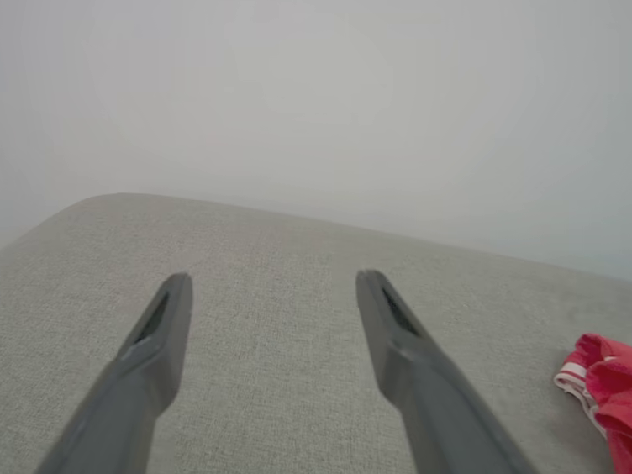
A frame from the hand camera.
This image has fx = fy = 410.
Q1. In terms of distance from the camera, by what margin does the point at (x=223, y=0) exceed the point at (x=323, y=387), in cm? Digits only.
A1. 27.9

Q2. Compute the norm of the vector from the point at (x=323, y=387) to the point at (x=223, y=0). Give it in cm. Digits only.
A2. 53.2

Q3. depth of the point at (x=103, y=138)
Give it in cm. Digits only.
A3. 65.9

